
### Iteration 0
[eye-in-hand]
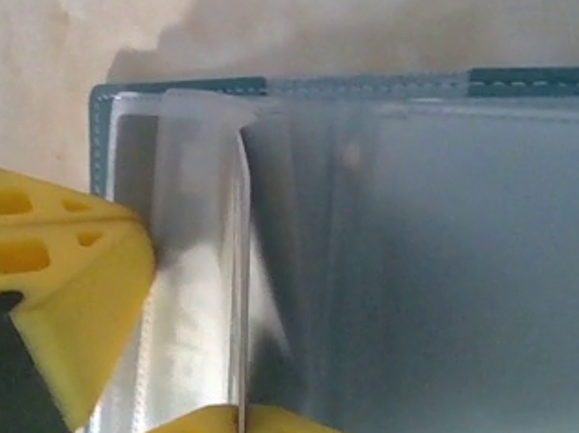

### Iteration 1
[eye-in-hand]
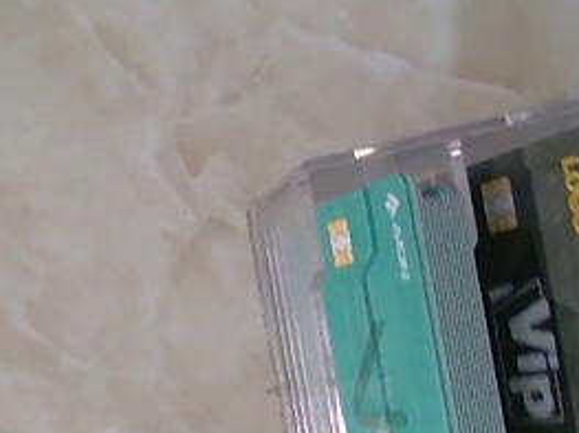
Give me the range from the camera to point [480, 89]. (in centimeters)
about 23.4 cm
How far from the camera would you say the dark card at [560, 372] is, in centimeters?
about 17.5 cm
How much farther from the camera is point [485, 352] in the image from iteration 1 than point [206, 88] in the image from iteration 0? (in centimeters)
2.3 cm
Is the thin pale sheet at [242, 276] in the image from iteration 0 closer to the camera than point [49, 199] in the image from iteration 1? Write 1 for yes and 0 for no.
1
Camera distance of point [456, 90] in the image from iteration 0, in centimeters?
about 11.6 cm
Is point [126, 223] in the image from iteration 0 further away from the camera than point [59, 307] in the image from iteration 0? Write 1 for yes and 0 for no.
1
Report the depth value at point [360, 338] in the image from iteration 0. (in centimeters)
about 13.0 cm
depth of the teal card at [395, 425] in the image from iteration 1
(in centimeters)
about 18.6 cm
